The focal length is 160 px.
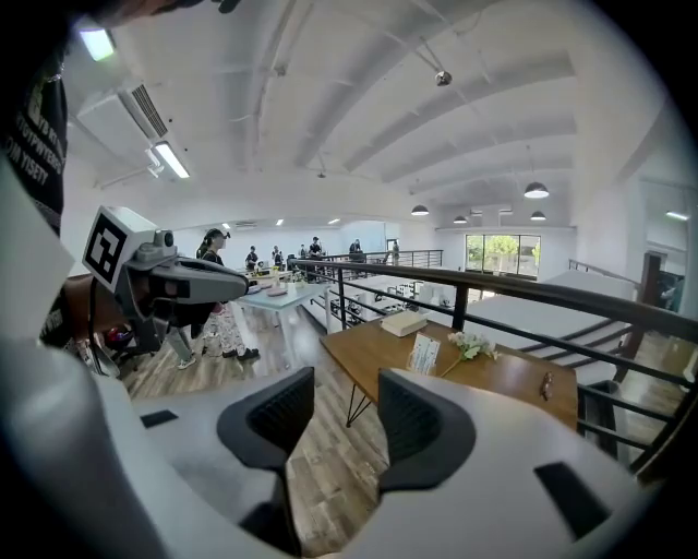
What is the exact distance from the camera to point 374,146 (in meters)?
3.285

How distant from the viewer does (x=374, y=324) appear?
3.009 feet

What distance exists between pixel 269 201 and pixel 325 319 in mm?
3336

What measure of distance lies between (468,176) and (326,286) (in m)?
5.386

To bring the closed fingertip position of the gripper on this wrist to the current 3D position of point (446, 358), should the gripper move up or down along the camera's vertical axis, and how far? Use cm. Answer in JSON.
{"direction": "down", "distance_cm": 23.4}

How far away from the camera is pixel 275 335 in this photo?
2.319 meters

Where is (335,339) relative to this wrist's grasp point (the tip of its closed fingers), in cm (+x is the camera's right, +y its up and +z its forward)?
(-5.7, -21.4, 68.6)

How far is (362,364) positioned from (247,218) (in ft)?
14.478

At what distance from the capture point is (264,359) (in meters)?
1.738

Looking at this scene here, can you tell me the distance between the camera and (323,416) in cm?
104.1

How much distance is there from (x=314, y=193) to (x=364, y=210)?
5.290 ft

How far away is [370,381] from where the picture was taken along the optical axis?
0.505 meters

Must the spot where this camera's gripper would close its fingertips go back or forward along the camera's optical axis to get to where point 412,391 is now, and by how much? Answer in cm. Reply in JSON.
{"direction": "back", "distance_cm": 4.0}

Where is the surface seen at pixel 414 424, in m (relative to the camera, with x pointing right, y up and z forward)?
(0.031, -0.065, 0.061)

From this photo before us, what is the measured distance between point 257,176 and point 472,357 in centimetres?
496.5

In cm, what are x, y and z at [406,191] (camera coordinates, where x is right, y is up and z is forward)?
(205.7, 332.3, 520.7)

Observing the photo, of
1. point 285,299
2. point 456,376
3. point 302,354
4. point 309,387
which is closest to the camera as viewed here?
point 309,387

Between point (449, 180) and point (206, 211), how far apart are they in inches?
271.12

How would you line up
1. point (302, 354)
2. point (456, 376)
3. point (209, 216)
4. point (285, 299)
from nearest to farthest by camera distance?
point (456, 376)
point (285, 299)
point (302, 354)
point (209, 216)

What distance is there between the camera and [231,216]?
3387 millimetres

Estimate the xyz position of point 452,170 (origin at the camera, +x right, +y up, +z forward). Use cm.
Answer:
(304.7, 335.9, 378.8)

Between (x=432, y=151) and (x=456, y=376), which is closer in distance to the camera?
(x=456, y=376)

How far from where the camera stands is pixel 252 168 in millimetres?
3119

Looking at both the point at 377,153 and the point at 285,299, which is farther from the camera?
the point at 377,153

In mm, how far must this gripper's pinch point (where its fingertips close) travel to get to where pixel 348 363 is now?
562

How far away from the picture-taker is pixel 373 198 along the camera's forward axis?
15.812 ft

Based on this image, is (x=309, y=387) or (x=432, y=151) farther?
(x=432, y=151)
